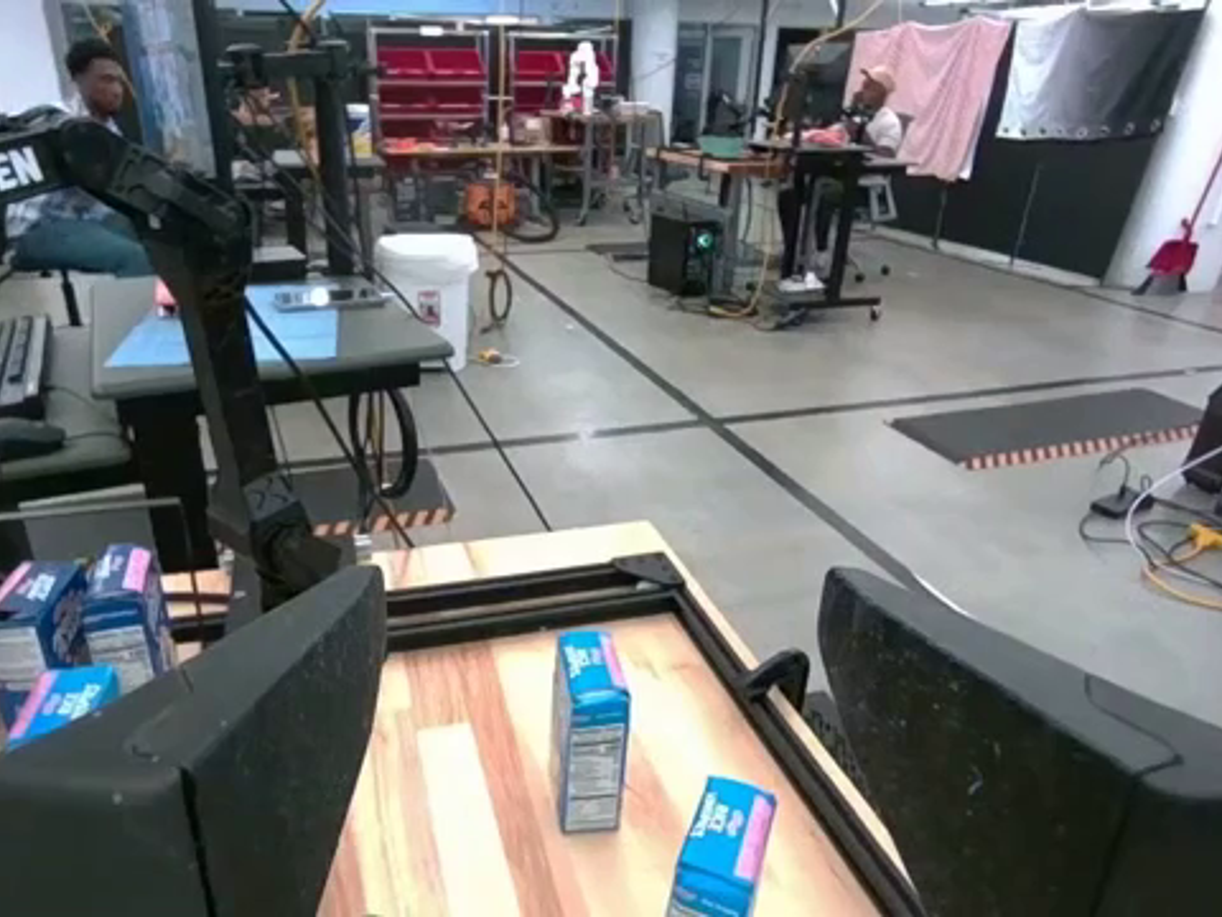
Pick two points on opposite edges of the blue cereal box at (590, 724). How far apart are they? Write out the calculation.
True size ≈ 13.8 cm
Edges: (586, 829), (594, 634)
Apparent size = √((594 − 586)² + (829 − 634)²) = 195 px
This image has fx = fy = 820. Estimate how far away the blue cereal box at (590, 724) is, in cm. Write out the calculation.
Depth = focal length × true size ÷ apparent size = 820 × 13.8 ÷ 195 = 58.0 cm
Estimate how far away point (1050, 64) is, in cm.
438.9
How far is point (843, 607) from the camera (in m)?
0.10
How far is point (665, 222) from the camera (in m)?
5.14
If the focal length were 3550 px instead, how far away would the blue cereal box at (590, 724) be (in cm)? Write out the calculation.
Depth = focal length × true size ÷ apparent size = 3550 × 13.8 ÷ 195 = 251.2 cm
